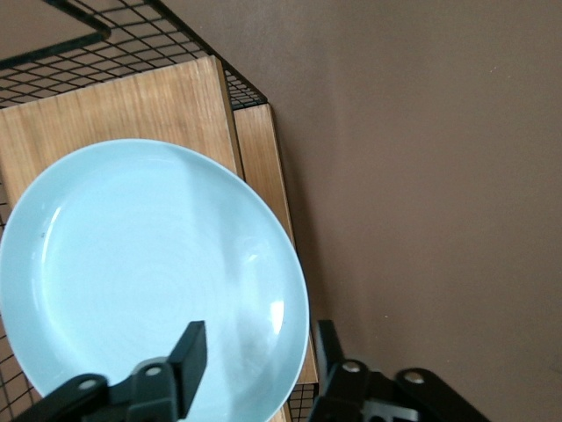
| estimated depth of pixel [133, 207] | 0.18 m |
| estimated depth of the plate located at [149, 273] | 0.19 m |
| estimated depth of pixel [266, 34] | 0.32 m |
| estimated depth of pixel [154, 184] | 0.18 m |
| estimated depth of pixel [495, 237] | 0.32 m |
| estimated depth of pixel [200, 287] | 0.19 m |
